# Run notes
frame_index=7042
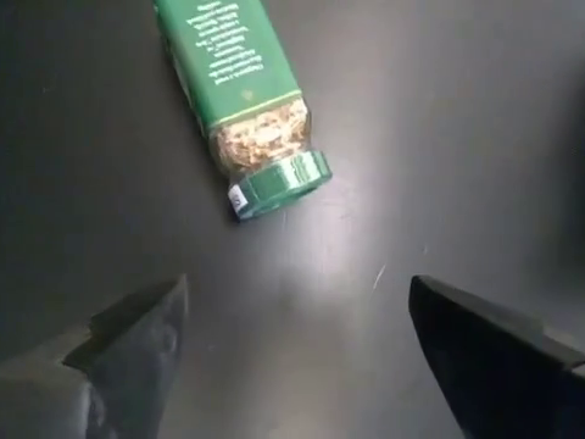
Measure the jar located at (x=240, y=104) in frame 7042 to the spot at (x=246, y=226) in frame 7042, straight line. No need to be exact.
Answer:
6 centimetres
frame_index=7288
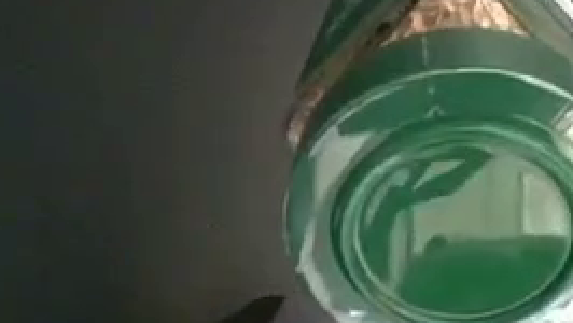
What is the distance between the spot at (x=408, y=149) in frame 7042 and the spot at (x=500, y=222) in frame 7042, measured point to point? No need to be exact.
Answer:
6 centimetres
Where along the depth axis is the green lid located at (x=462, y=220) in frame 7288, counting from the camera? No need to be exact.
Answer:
8 centimetres
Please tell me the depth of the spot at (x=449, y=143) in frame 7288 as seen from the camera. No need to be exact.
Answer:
8 centimetres
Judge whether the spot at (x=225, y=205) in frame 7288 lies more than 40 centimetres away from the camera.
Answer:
no
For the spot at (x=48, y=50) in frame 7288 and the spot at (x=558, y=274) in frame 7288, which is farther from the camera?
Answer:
the spot at (x=48, y=50) in frame 7288
